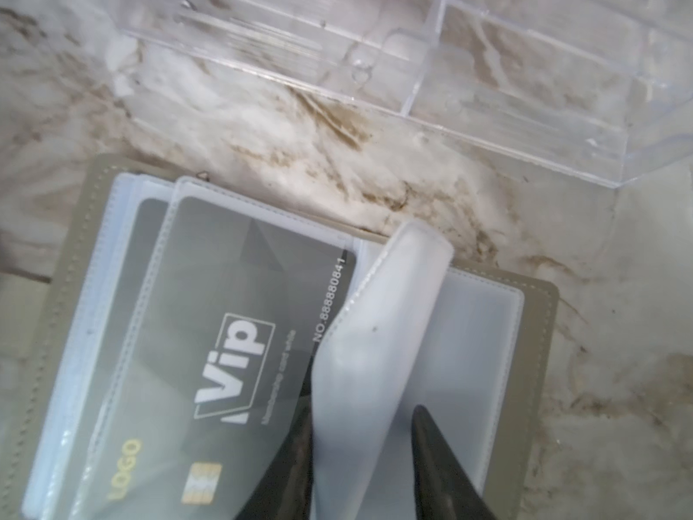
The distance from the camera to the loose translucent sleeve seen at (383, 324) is 87 millimeters.
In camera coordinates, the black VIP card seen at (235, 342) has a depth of 97 millimeters.
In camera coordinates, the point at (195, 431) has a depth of 94 millimeters.
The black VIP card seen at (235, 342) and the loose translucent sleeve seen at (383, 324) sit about 48 millimeters from each other.
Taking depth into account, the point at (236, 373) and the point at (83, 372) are 44 millimeters apart.
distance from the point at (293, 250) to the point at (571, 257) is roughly 111 millimeters
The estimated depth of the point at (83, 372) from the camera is 93 millimeters.
